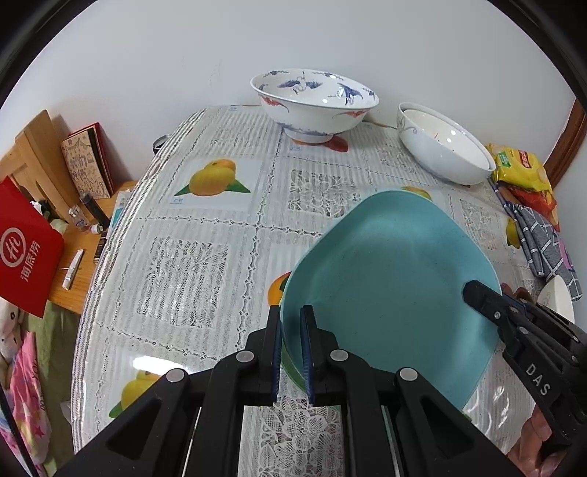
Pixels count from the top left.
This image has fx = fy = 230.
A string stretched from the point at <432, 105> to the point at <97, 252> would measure 0.768 m.
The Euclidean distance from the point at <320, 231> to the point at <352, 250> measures 0.077 m.
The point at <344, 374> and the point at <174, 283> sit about 0.162 m from each other.
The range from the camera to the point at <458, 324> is 0.124 m.
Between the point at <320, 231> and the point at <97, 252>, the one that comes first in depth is the point at <320, 231>.
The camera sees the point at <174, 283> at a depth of 0.178 m.
